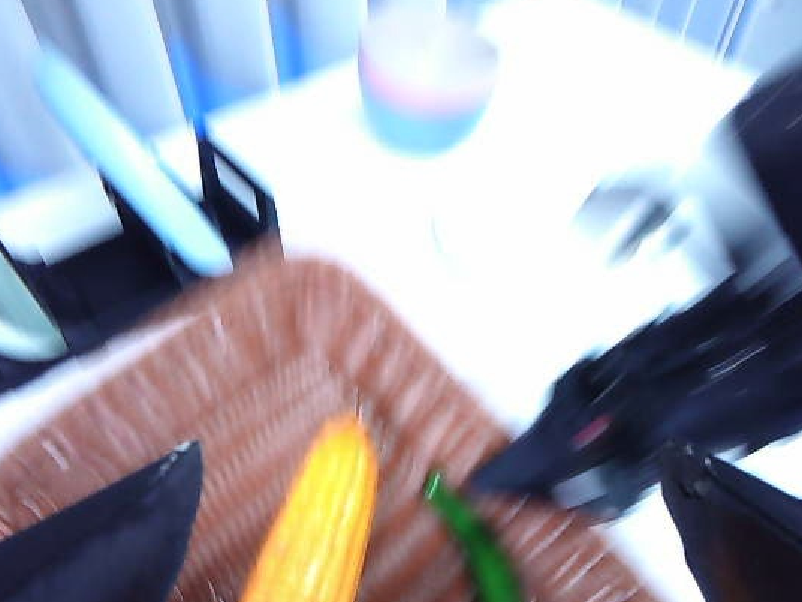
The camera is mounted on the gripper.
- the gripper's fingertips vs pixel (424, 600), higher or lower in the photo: higher
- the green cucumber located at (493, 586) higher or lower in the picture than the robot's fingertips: lower
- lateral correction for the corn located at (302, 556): left
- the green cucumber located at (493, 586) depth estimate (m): 0.349
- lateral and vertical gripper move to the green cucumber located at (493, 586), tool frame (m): right: 0.030; down: 0.176
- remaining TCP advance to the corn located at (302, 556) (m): 0.124
